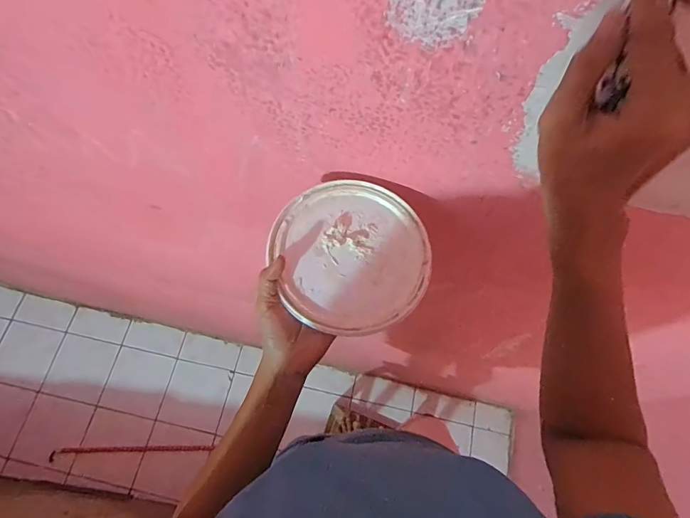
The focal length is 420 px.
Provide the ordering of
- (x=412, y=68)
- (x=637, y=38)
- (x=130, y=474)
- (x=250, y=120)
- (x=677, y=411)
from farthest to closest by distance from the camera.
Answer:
(x=130, y=474) > (x=677, y=411) > (x=250, y=120) > (x=412, y=68) > (x=637, y=38)

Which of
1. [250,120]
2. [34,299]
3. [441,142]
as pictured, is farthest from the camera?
[34,299]

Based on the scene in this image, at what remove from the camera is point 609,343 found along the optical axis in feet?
1.071

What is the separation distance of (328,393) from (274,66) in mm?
1986

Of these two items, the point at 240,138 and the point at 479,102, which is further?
the point at 240,138

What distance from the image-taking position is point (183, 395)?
7.272 feet

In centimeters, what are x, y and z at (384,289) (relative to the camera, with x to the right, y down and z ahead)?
(4.3, 3.4, 45.9)

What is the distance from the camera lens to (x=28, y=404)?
2.098m

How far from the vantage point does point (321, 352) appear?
0.445 m

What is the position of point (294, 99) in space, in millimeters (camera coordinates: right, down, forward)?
(-51, -158, 417)

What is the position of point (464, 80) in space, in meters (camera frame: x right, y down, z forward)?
(0.098, -0.146, 0.343)

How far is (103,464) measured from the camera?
204.3 centimetres

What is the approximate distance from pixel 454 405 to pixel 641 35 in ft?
7.088

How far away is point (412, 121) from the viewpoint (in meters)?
0.403

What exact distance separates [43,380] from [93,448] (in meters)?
0.455

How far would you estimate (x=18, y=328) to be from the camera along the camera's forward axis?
2266 mm

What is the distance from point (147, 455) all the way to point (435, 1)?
2.378 meters

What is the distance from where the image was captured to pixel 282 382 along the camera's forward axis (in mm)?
439

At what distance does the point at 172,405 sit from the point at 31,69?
2025mm

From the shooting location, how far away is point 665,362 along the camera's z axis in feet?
3.743

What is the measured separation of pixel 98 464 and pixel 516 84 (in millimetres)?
2470

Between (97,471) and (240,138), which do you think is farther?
(97,471)

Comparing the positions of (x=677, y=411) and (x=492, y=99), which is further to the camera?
(x=677, y=411)
